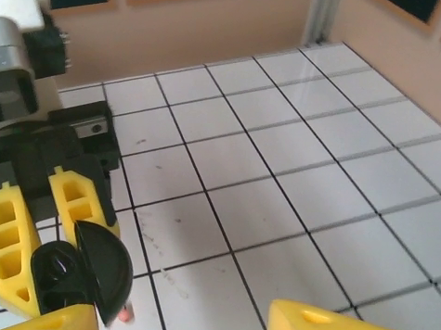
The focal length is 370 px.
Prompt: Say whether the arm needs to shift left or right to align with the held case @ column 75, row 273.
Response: left

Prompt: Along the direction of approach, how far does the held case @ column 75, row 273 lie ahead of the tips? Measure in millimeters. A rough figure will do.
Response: 51 mm

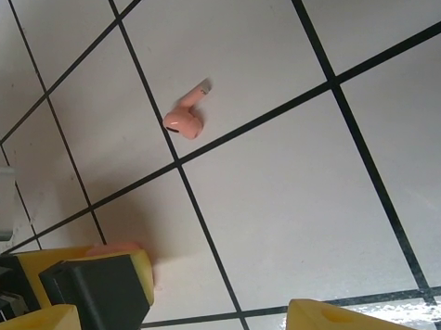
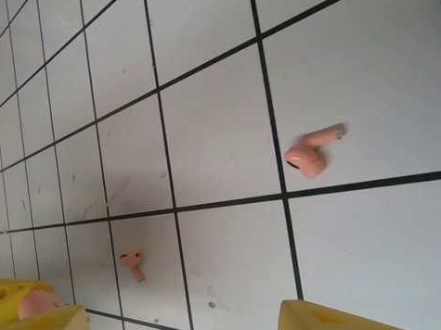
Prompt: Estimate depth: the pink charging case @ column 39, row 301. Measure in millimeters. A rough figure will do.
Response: 223 mm

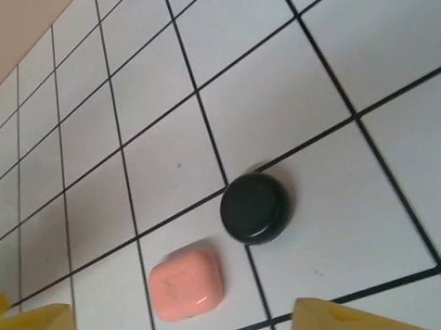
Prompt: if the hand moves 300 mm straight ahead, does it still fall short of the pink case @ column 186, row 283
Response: nope

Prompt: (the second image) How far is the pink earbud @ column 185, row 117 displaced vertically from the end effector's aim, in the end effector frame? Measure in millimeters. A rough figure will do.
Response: up by 15 mm

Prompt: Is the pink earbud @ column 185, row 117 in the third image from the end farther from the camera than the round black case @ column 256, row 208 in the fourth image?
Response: nope

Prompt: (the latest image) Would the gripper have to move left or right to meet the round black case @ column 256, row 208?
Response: right

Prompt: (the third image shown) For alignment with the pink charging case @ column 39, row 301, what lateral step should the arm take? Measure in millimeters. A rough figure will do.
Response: left by 84 mm

